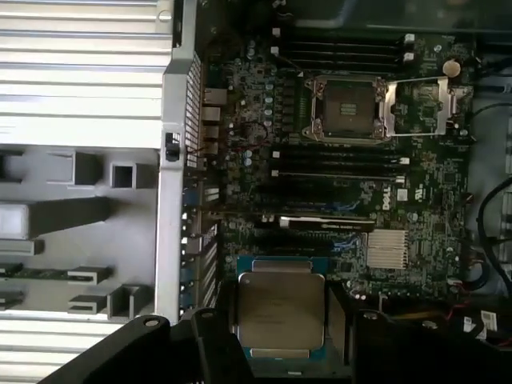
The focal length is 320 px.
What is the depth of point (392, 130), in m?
0.353
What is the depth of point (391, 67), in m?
0.359
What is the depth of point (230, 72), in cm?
36.3
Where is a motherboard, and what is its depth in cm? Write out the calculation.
Location: (338, 156)
Edges: (210, 166), (467, 166)
Span in the image = 467 - 210 = 257 px
True span ≈ 30.0 cm
Distance from the camera = focal length * true span / span in the image = 320 * 30.0 / 257 = 37.4 cm
